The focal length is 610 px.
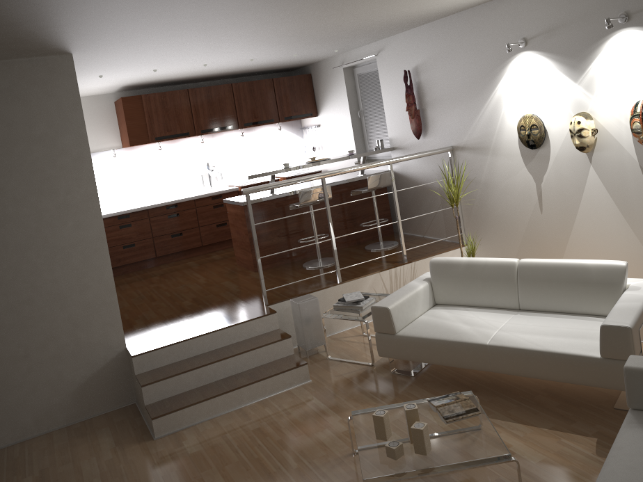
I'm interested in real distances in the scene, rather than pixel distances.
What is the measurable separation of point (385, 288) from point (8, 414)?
3330 mm

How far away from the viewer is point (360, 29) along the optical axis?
18.9ft

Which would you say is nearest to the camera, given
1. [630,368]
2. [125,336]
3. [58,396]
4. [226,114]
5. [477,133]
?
[630,368]

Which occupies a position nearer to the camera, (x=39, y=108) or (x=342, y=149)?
(x=39, y=108)

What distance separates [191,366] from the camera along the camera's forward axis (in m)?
4.80

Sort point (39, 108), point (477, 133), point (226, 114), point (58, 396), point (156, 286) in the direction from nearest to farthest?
point (39, 108), point (58, 396), point (477, 133), point (156, 286), point (226, 114)

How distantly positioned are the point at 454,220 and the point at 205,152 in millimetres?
3948

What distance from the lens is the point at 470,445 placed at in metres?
3.26

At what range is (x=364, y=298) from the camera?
510 cm

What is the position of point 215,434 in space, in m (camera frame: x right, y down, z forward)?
(-0.72, 1.30, 4.36)

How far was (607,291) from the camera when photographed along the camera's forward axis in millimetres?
4140

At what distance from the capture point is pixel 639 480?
2.55 m

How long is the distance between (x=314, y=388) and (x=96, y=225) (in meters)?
2.10

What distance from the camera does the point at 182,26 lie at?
13.6 feet

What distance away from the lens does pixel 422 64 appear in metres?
6.34

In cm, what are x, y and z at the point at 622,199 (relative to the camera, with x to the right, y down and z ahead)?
(229, -32, 465)

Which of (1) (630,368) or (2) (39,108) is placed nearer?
(1) (630,368)

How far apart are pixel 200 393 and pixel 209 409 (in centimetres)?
15

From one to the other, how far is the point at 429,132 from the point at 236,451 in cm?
389

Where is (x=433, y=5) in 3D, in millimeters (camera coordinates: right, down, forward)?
(961, -2001, 4976)

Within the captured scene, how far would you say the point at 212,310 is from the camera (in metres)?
5.63

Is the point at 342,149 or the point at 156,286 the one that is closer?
the point at 156,286

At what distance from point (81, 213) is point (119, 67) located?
69.8 inches
